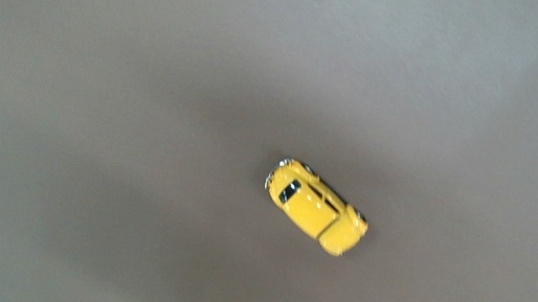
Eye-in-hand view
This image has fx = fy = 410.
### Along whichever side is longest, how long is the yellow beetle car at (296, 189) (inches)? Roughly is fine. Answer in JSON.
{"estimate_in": 4}

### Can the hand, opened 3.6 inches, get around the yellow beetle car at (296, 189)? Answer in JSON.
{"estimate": true}

